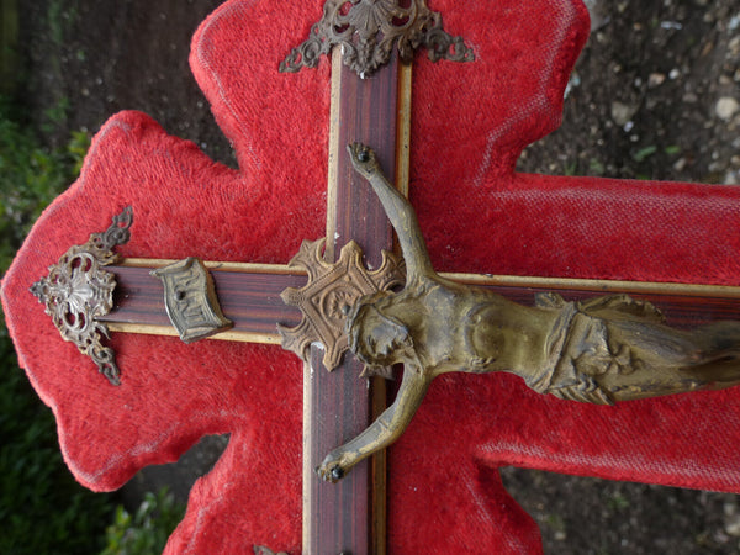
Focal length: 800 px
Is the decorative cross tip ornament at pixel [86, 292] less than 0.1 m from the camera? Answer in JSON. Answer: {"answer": false}
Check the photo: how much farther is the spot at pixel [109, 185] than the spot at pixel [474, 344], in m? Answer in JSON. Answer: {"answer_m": 0.080}
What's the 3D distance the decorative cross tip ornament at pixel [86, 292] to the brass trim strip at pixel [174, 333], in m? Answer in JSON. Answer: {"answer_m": 0.032}
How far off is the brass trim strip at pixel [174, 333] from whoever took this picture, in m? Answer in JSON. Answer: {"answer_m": 0.254}
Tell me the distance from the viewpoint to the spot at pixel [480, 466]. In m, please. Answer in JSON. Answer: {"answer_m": 0.258}
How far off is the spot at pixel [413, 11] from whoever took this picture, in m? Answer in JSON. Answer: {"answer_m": 0.253}
